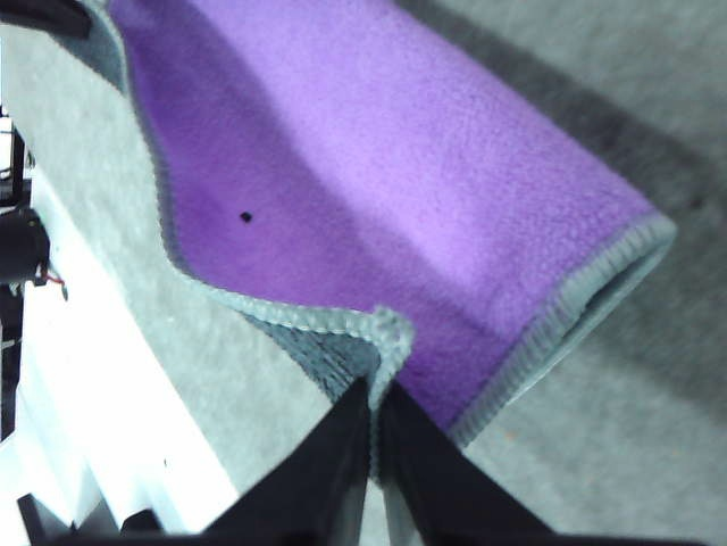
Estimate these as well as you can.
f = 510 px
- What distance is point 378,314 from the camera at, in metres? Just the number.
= 0.105
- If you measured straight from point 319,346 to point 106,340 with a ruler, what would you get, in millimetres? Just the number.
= 341
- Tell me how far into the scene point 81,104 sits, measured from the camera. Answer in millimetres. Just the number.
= 354
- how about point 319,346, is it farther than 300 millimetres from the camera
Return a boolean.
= False
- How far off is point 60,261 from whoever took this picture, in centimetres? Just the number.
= 45.0
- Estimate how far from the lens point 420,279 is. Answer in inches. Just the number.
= 5.9
